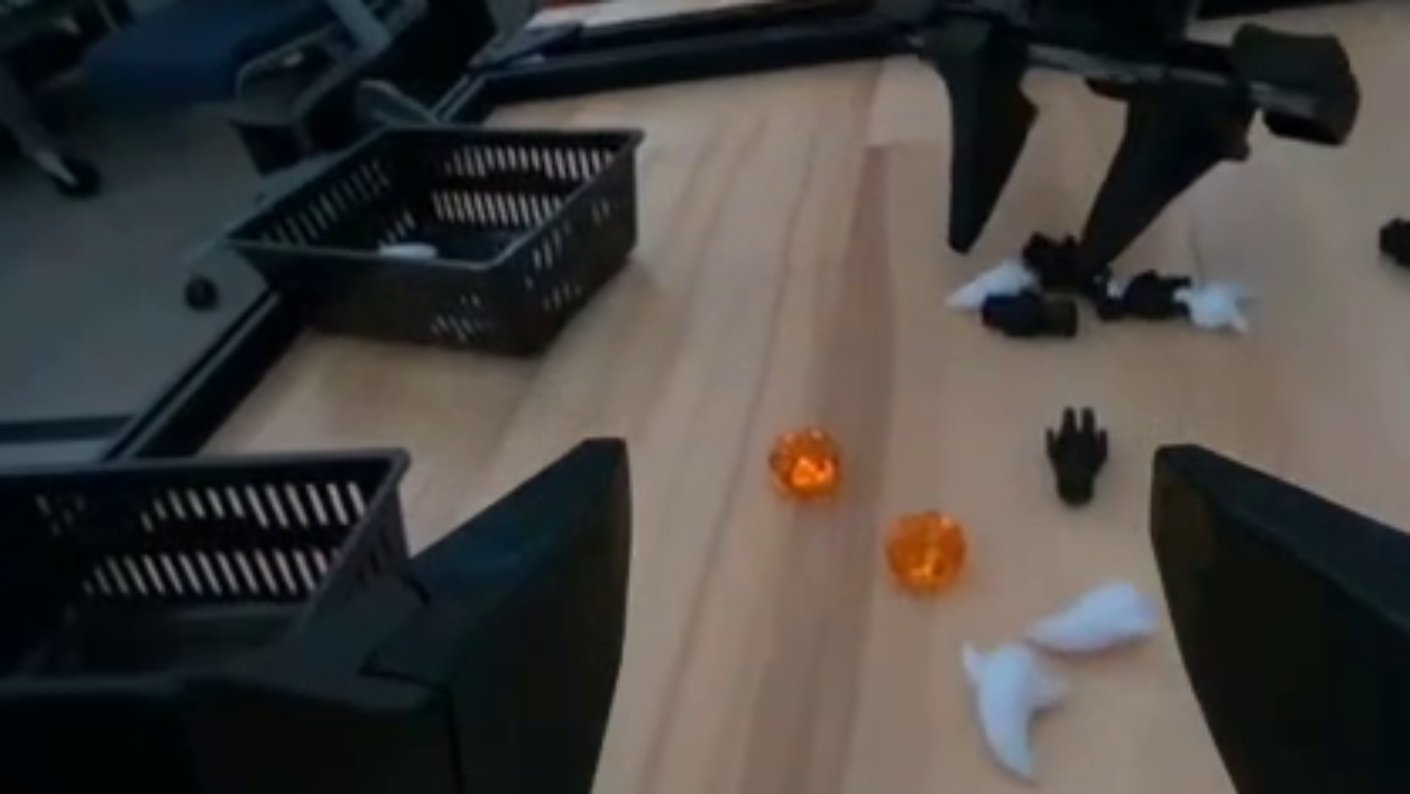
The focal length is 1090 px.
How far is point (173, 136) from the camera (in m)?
3.336
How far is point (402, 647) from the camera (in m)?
0.063
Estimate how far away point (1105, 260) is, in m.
0.391
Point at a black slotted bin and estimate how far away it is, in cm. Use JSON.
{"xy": [506, 196], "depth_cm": 51.7}
